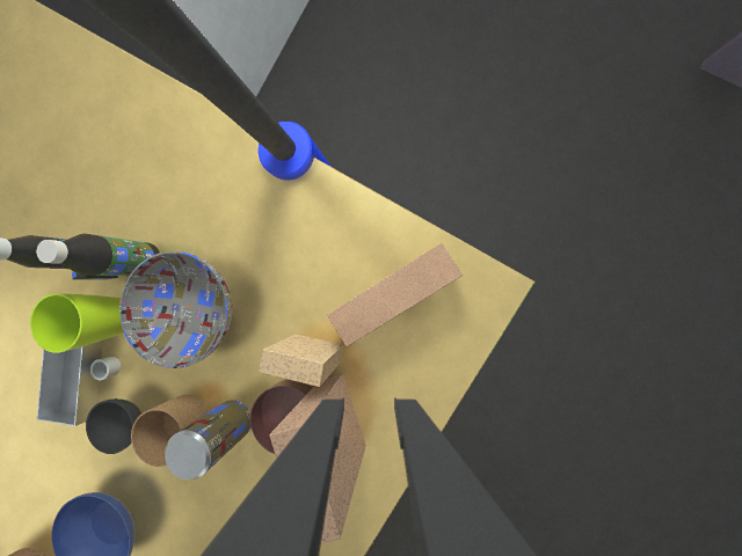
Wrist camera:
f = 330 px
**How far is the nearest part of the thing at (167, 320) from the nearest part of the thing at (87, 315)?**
roughly 2.5 cm

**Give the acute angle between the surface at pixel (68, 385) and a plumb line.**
roughly 90 deg

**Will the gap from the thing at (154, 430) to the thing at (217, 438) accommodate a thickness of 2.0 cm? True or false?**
false

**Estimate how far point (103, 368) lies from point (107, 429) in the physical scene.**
roughly 10.1 cm

